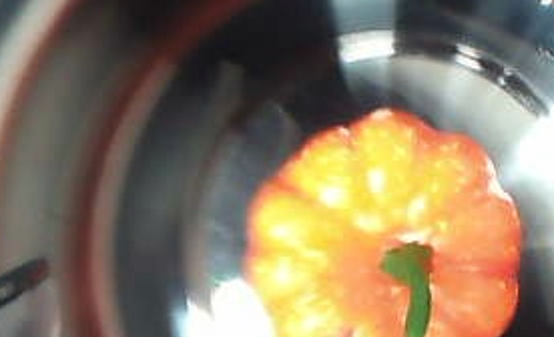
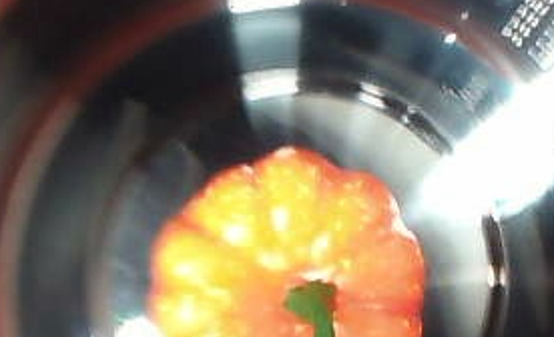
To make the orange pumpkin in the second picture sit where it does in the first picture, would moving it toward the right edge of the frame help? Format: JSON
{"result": "yes"}

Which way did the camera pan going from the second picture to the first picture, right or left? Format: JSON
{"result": "left"}

